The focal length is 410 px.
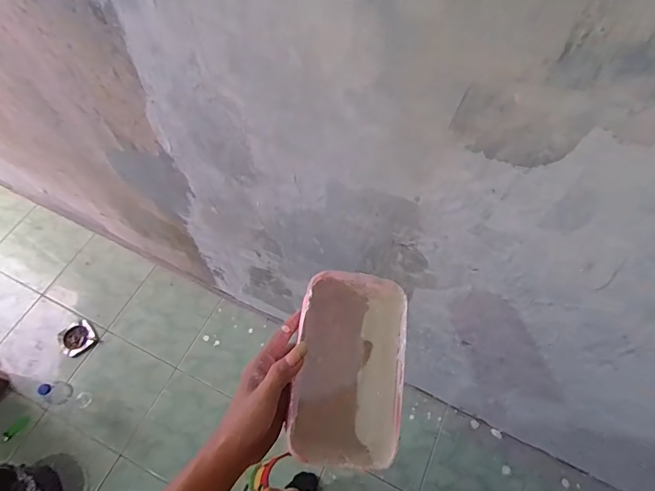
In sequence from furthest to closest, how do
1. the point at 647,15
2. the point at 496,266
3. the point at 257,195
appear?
1. the point at 257,195
2. the point at 496,266
3. the point at 647,15

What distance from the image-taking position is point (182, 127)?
0.753m

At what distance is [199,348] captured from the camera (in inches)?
58.09

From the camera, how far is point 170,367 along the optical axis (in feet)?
4.719

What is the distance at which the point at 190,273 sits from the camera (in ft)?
5.048

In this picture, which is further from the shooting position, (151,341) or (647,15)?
(151,341)

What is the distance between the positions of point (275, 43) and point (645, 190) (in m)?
0.441

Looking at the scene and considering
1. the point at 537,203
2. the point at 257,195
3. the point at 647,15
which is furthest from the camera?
the point at 257,195

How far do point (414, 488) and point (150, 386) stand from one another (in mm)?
936

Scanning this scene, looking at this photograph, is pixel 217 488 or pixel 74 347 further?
pixel 74 347

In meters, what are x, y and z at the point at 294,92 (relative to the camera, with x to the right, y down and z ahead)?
(-0.044, -0.207, 0.559)

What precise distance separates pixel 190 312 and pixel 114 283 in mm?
330

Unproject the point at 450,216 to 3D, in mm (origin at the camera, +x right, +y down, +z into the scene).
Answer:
(182, -43, 616)

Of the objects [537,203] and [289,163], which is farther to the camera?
[289,163]

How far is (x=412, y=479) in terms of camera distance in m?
1.347

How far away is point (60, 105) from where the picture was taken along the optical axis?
3.042ft

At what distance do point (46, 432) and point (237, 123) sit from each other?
124.4 cm

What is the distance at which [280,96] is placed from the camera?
0.580 metres

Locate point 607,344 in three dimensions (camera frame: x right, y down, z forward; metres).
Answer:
(0.461, 0.163, 0.683)

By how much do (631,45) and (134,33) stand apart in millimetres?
603

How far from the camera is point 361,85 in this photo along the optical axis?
1.610 feet

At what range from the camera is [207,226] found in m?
1.098

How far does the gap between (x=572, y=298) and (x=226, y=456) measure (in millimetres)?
546
